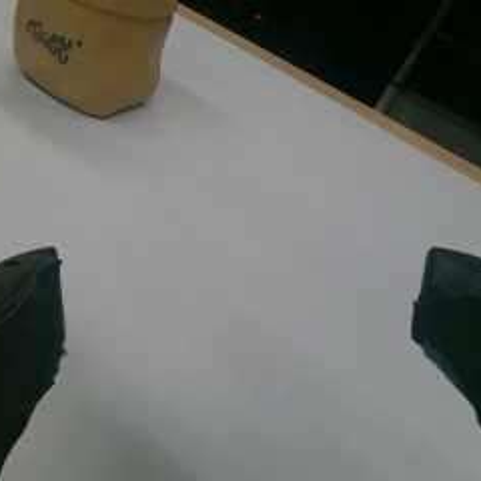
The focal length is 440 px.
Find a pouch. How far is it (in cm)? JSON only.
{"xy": [91, 51], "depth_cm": 22.0}
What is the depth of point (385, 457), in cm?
14.8
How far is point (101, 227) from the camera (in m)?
0.187
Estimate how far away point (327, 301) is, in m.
0.195
